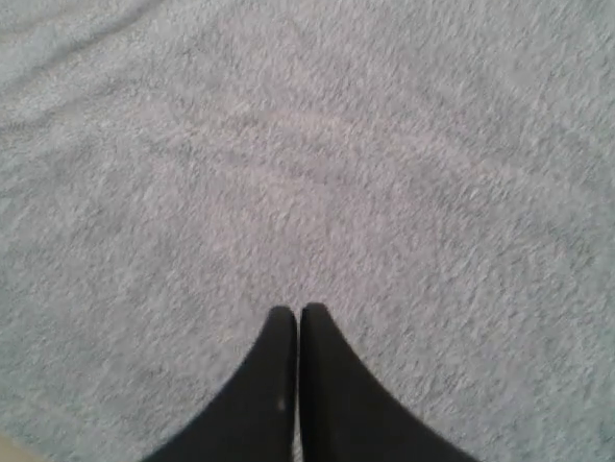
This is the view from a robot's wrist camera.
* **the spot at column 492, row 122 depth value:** 27 centimetres
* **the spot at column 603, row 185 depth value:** 26 centimetres
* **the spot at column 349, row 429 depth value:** 7 centimetres
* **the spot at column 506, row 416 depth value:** 24 centimetres
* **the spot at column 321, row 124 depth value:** 28 centimetres
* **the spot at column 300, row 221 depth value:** 27 centimetres
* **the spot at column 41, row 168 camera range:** 29 centimetres
